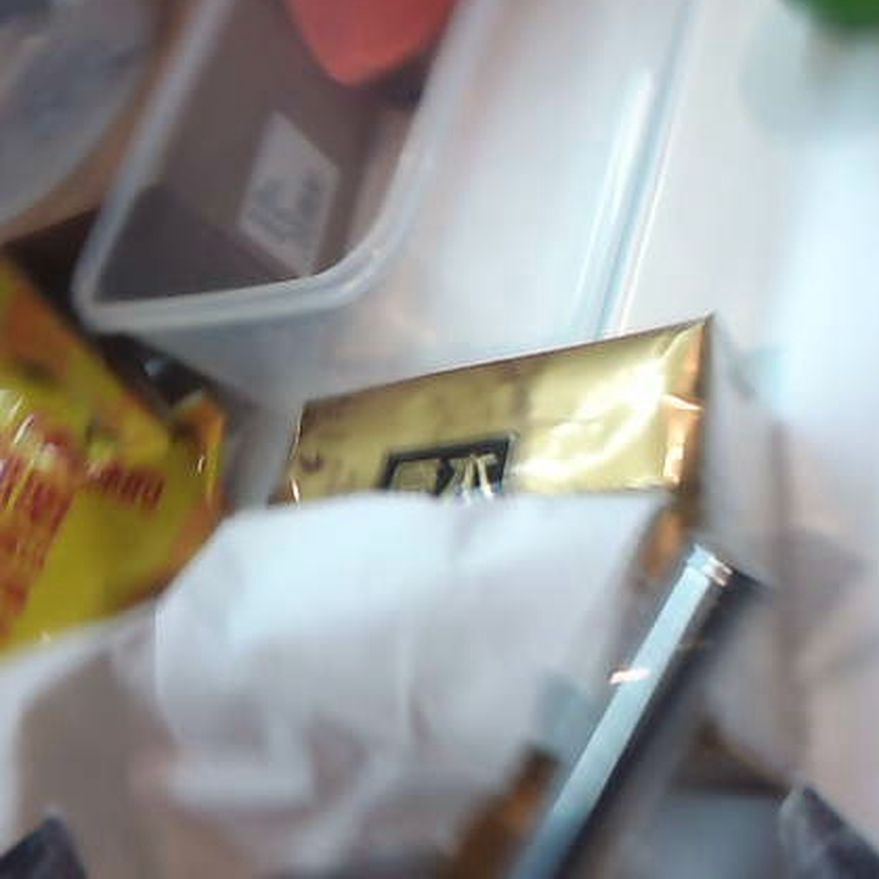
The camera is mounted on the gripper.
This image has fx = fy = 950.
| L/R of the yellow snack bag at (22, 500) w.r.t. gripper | Left. |
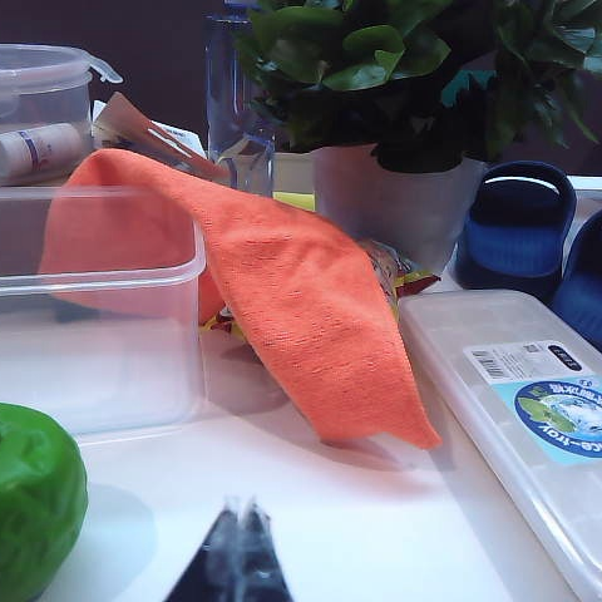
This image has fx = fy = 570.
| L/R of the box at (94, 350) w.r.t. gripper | Left. |
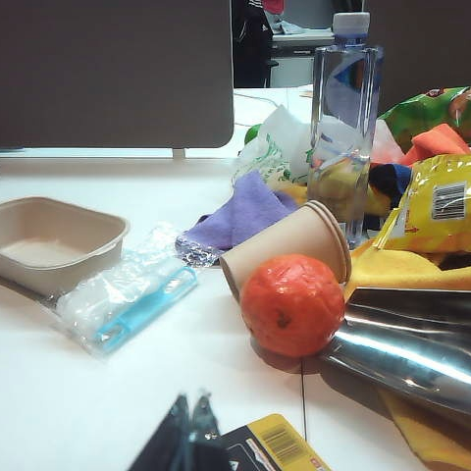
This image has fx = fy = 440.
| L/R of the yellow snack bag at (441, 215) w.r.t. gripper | Right. |
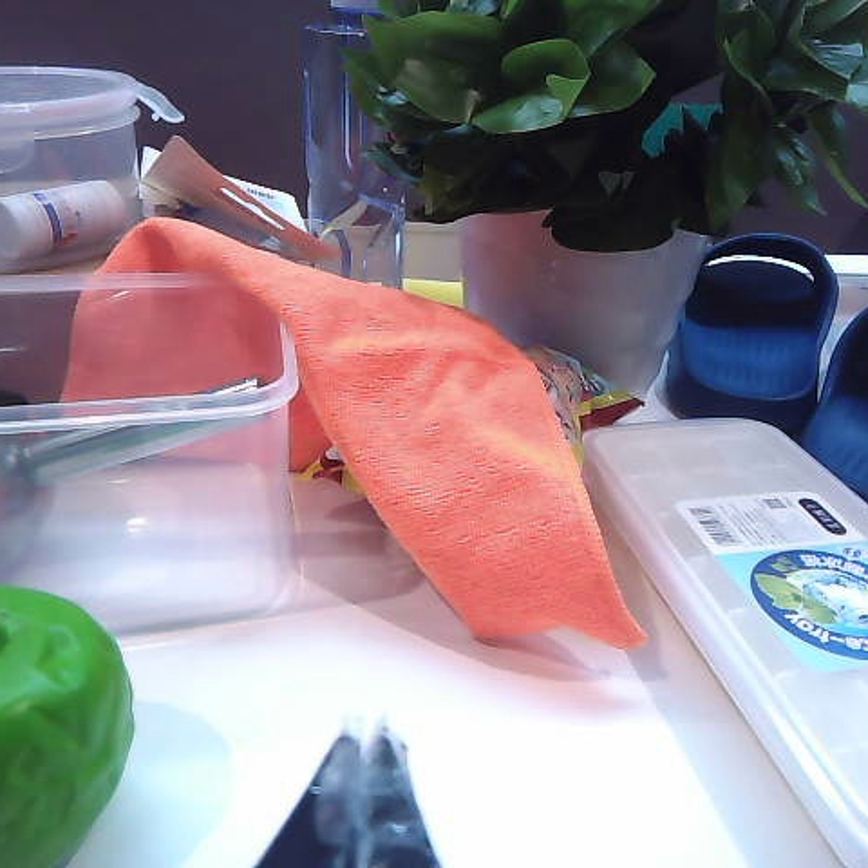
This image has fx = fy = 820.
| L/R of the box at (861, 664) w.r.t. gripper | Right. |
